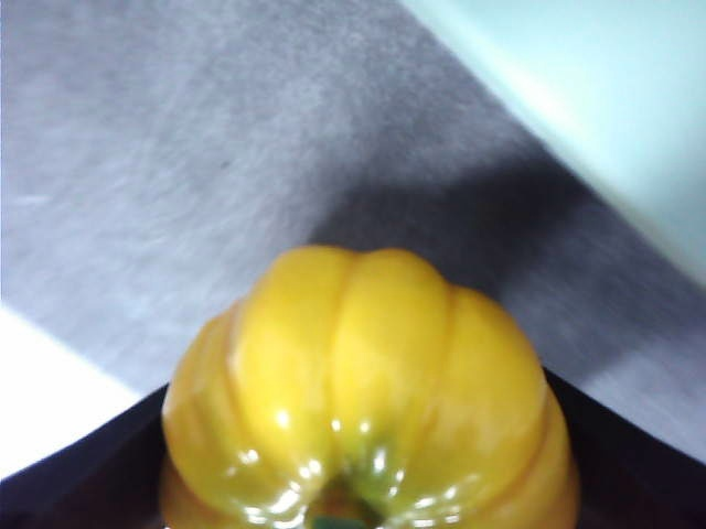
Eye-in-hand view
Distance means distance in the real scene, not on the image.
| distance between the point at x=622, y=408 and the point at x=488, y=475 | 0.095 metres. |
| camera proximity the point at x=510, y=64 vs the point at x=539, y=439 | The point at x=539, y=439. |
| the point at x=488, y=475 range from camera | 0.074 metres. |
| distance camera to the point at x=430, y=287 | 0.087 metres. |
